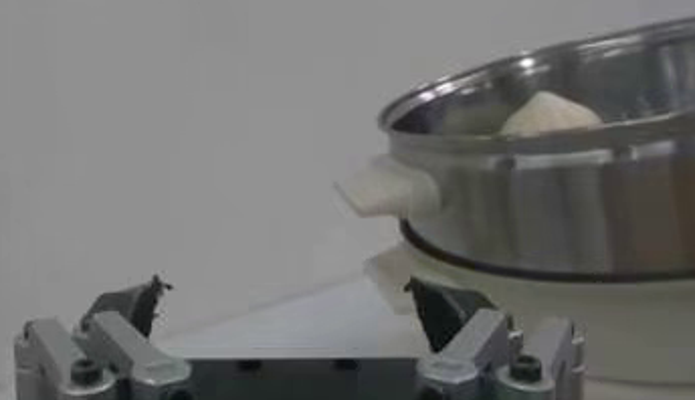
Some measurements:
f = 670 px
Is the surface at (19, 73) nearer to the camera than the pot @ (655, 172), or the other way round? Reply in plain English.
I'd say the pot @ (655, 172).
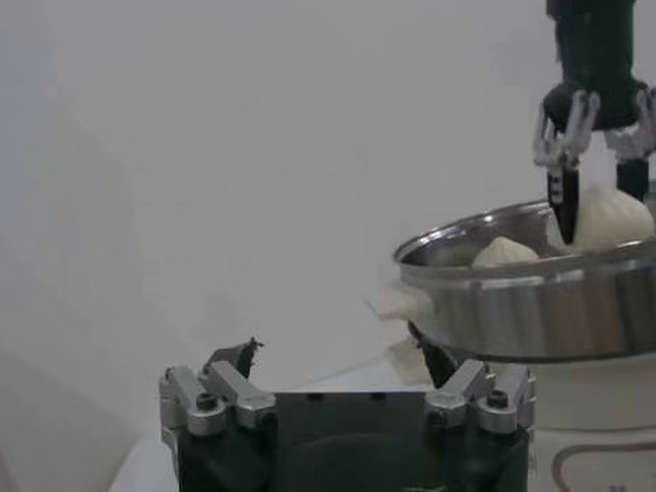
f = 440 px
Is the surface at (159, 441) nearer to the camera than the surface at (503, 308), or the other way round? Reply in plain English.
I'd say the surface at (503, 308).
